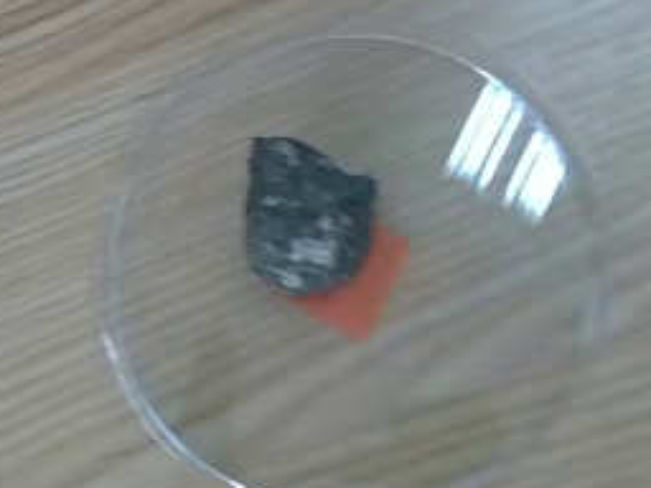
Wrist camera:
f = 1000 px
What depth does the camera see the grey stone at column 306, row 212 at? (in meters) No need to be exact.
0.18 meters from the camera.
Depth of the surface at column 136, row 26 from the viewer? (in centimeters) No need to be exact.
Looks like 21 centimeters.
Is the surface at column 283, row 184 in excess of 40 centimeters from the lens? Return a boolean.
False
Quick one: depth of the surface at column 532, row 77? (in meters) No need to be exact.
That's 0.20 meters.
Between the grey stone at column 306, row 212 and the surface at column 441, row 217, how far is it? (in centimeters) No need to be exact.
3 centimeters
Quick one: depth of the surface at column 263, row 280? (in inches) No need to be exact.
8 inches, roughly.
